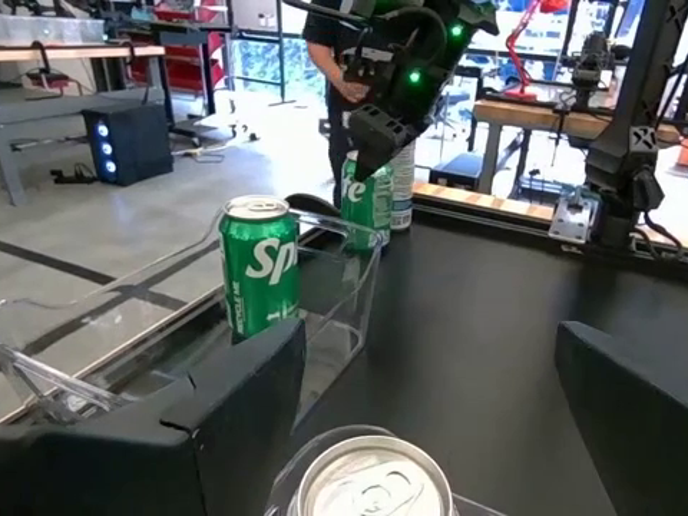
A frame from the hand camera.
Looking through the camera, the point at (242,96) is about 494.4 centimeters away.
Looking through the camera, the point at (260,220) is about 39.0 centimeters away.
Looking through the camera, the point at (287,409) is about 9.4 centimeters away.
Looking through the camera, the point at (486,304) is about 50.9 centimeters away.
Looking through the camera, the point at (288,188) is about 327.0 centimeters away.
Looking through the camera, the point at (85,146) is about 363.3 centimeters away.
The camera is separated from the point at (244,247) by 39.3 centimeters.
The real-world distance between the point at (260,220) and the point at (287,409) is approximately 30.7 centimeters.
